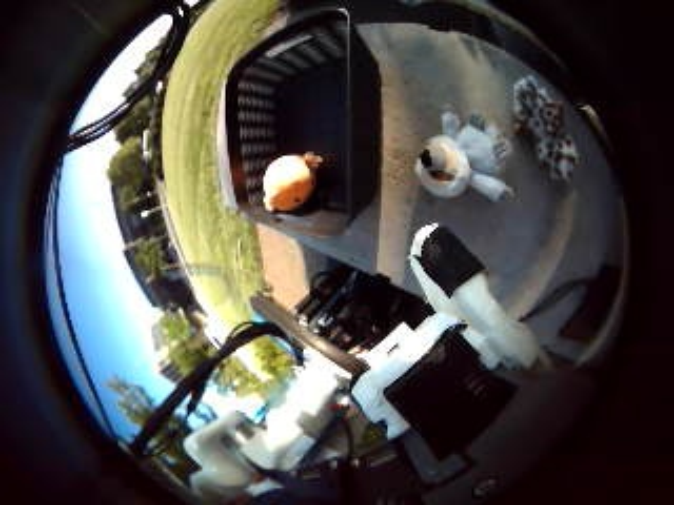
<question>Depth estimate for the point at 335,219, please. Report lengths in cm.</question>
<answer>28.1 cm.</answer>
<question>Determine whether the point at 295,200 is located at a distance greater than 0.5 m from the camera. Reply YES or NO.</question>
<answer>NO.</answer>
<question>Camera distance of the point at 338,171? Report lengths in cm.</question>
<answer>31.6 cm.</answer>
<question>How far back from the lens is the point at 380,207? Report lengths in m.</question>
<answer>0.311 m.</answer>
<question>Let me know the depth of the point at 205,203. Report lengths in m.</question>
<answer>2.266 m.</answer>
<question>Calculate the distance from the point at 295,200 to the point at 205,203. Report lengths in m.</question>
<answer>3.036 m.</answer>
